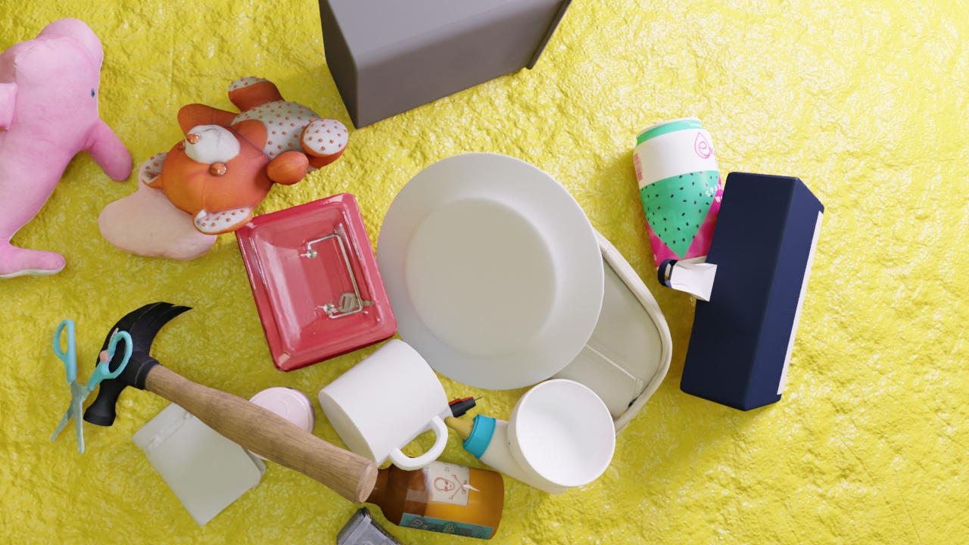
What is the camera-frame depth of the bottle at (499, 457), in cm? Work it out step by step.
Opposite edges: (452, 417), (556, 494)
Actual span across the line of sight ≈ 13.5 cm
Apparent span = √((556 − 452)² + (494 − 417)²) = 129 px
Focal length ≈ 690 px
Depth = focal length × actual span ÷ apparent span = 690 × 13.5 ÷ 129 = 72.2 cm
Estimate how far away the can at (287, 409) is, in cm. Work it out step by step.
Opposite edges: (250, 398), (312, 430)
Actual span across the line of sight ≈ 6.8 cm
Apparent span = √((312 − 250)² + (430 − 398)²) = 70 px
Depth = focal length × actual span ÷ apparent span = 690 × 6.8 ÷ 70 = 67.0 cm
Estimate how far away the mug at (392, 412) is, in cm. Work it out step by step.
Opposite edges: (358, 362), (429, 463)
Actual span across the line of sight ≈ 11.9 cm
Apparent span = √((429 − 358)² + (463 − 362)²) = 123 px
Depth = focal length × actual span ÷ apparent span = 690 × 11.9 ÷ 123 = 66.8 cm
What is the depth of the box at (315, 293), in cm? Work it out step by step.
Opposite edges: (289, 207), (335, 357)
Actual span across the line of sight ≈ 15.7 cm
Apparent span = √((335 − 289)² + (357 − 207)²) = 157 px
Depth = focal length × actual span ÷ apparent span = 690 × 15.7 ÷ 157 = 69.0 cm
